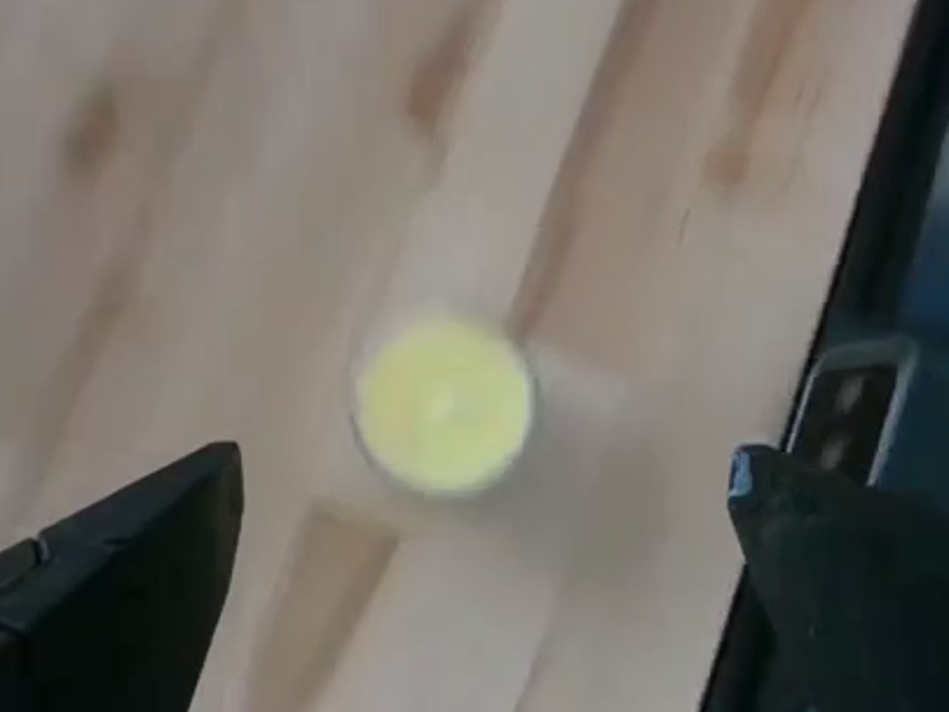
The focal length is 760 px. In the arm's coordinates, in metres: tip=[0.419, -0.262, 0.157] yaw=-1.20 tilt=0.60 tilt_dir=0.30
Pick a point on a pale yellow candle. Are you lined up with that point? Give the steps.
Pale yellow candle: at (444, 411)
Spot straight below the gripper: (431, 521)
Gap right in the picture ≈ 0.002 m
Gap up in the picture ≈ 0.028 m
Picture right, in the arm's axes = (cos(yaw), sin(yaw)) = (cos(-1.20), sin(-1.20)) = (0.362, -0.932)
Picture up, in the arm's axes = (-sin(yaw), cos(yaw)) = (0.932, 0.362)
Move = gap right * picture right + gap up * picture up = 0.002 * (0.362, -0.932) + 0.028 * (0.932, 0.362) = (0.027, 0.008) m
Goal = tip + move = (0.419, -0.262) + (0.027, 0.008) = (0.446, -0.254) m
Length of the move = sqrt(0.027^2 + 0.008^2) = 0.028 m
Lined up (within 0.02 m)? 0.028 >= 0.02, so no
